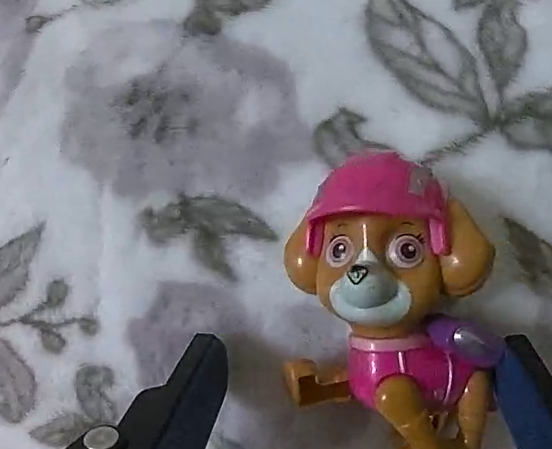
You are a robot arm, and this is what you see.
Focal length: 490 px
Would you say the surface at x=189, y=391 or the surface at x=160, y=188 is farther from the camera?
surface at x=160, y=188
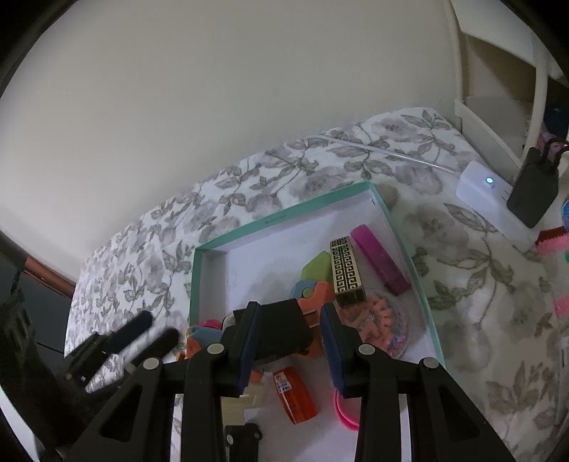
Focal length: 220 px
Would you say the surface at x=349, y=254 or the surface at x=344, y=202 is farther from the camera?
surface at x=344, y=202
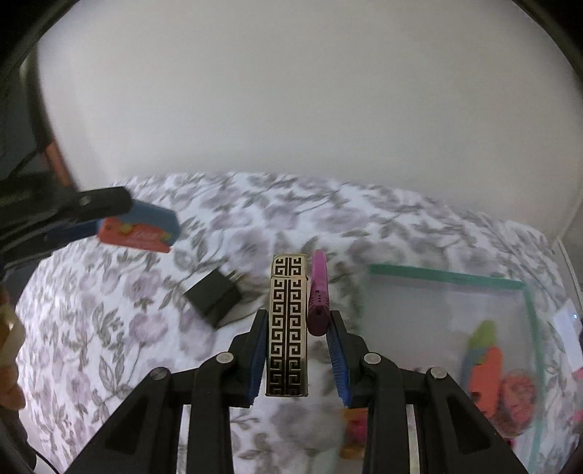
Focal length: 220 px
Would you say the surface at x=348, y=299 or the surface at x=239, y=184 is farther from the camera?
surface at x=239, y=184
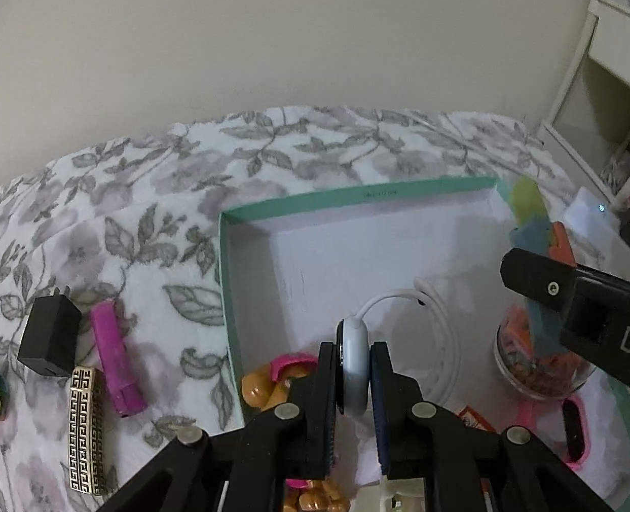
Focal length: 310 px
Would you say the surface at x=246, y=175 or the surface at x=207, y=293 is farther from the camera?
surface at x=246, y=175
